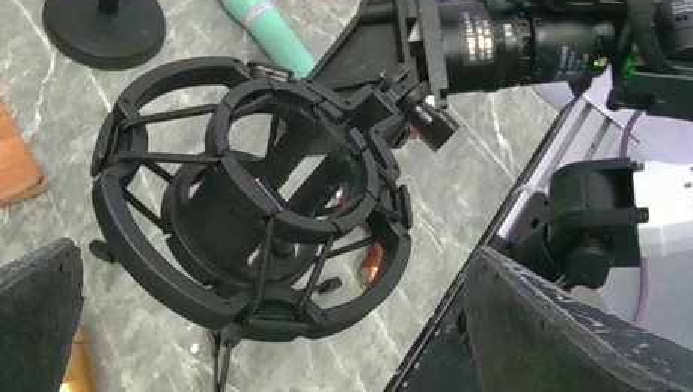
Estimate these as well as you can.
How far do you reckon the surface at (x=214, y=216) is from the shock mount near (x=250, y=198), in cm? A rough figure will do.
Roughly 1 cm.
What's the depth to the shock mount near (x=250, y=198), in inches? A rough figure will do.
Roughly 6 in.
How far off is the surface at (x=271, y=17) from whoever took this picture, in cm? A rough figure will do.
Roughly 63 cm.
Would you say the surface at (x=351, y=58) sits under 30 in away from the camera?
Yes.
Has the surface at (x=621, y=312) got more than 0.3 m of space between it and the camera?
Yes.
